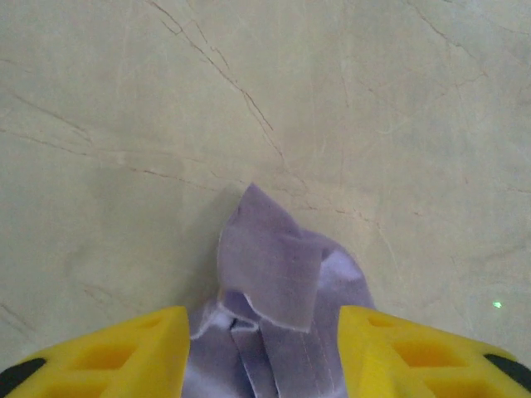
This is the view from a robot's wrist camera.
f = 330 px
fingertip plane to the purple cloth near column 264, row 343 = 1.8 cm
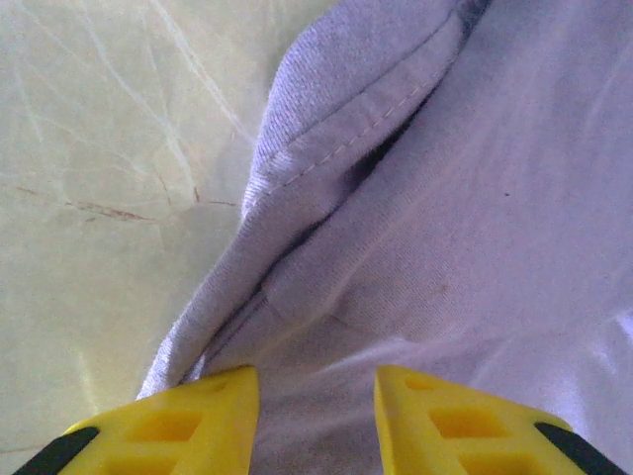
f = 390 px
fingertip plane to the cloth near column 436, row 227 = 2.1 cm
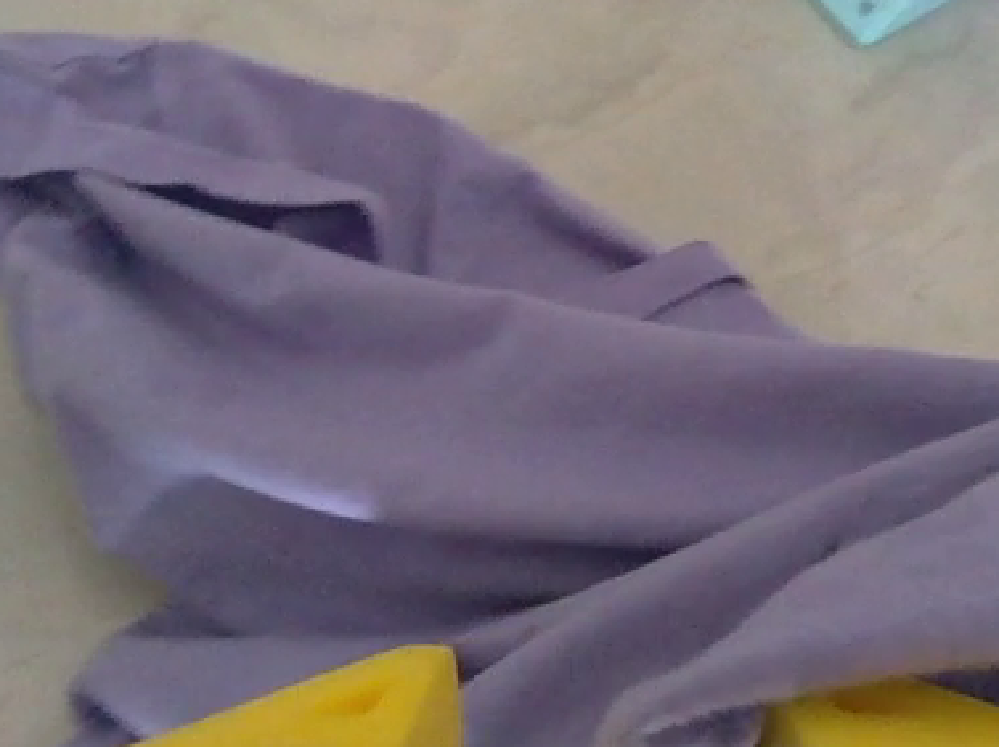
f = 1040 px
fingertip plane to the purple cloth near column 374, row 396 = 19.4 cm
